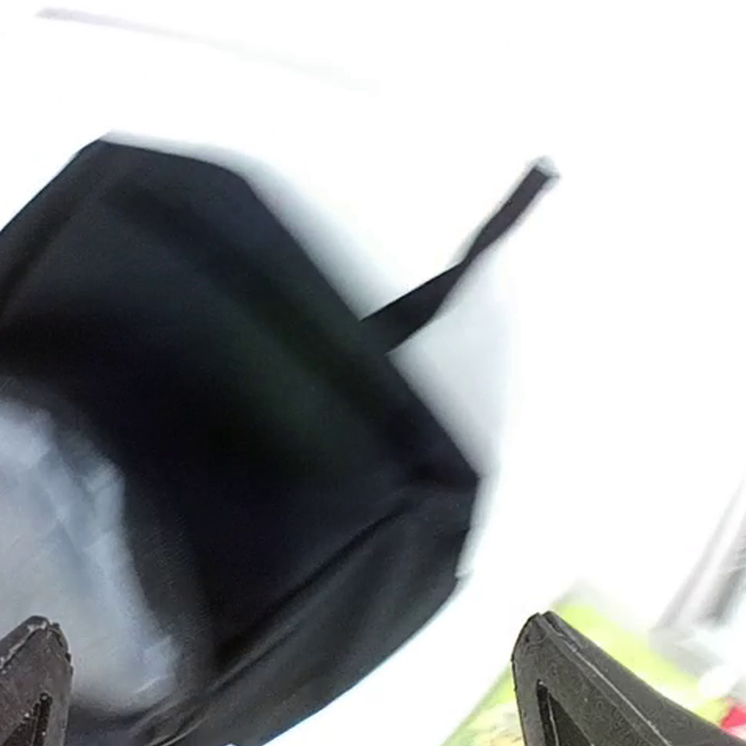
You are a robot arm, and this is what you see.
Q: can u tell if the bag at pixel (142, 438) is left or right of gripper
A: Left.
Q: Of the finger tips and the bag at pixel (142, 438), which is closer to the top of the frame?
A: The bag at pixel (142, 438).
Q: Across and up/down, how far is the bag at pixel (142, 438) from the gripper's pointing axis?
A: Left 3.5in and down 2.9in.
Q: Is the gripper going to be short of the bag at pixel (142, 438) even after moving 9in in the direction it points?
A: No.
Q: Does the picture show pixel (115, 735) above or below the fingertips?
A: Below.
